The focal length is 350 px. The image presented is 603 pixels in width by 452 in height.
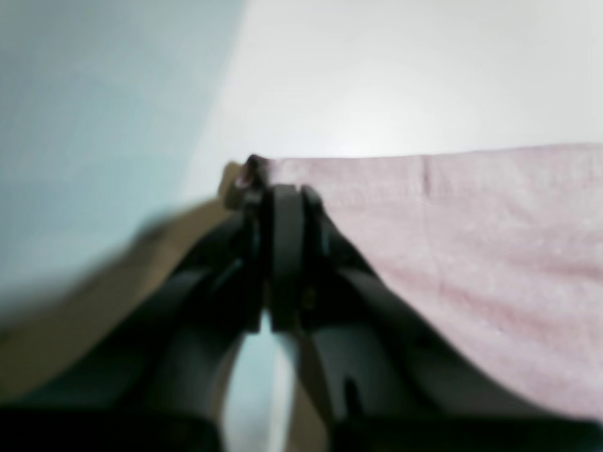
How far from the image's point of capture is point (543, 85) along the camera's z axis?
17.1 centimetres

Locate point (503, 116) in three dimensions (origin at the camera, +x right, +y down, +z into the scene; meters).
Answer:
(0.089, -0.049, 0.162)

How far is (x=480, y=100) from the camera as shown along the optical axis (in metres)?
0.16

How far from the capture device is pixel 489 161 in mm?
156

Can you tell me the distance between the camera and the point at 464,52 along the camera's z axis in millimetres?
156

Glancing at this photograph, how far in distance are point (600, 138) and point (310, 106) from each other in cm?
15.5

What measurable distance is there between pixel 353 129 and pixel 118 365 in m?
0.11

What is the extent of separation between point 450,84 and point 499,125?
3.0cm

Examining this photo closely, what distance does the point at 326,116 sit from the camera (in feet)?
0.44

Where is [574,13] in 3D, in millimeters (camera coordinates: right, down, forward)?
(134, -105, 182)

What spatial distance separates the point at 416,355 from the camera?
0.200 ft

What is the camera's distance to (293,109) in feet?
0.43

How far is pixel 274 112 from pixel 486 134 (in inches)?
3.72

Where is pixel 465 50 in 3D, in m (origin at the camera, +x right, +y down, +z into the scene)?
(0.070, -0.076, 0.156)

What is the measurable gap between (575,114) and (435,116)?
8.3 cm

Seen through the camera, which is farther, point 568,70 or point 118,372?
point 568,70

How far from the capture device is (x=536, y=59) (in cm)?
17.1

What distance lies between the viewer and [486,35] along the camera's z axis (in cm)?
16.1
